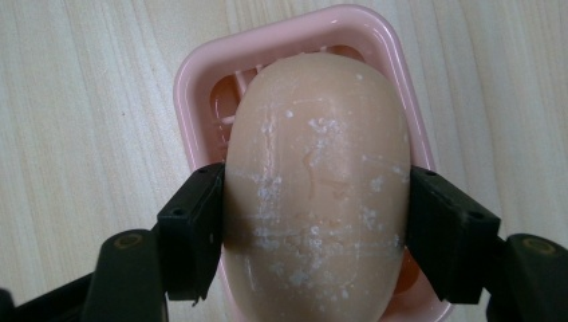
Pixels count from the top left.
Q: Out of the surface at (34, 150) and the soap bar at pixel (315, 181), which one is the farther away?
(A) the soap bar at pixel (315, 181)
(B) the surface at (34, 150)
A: (B) the surface at (34, 150)
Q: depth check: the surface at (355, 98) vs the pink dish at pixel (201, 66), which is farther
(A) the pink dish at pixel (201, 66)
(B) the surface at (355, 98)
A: (A) the pink dish at pixel (201, 66)
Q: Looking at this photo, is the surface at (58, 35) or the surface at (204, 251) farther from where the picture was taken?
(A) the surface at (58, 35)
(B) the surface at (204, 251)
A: (A) the surface at (58, 35)
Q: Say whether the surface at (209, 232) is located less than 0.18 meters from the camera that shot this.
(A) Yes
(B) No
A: (A) Yes
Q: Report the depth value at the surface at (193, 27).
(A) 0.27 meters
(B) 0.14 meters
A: (B) 0.14 meters
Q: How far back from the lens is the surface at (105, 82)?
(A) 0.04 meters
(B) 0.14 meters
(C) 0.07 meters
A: (B) 0.14 meters
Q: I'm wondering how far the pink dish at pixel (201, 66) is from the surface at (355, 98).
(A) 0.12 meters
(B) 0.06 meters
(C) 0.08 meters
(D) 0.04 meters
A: (B) 0.06 meters
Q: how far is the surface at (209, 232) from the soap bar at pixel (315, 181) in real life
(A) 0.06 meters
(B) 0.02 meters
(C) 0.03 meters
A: (C) 0.03 meters
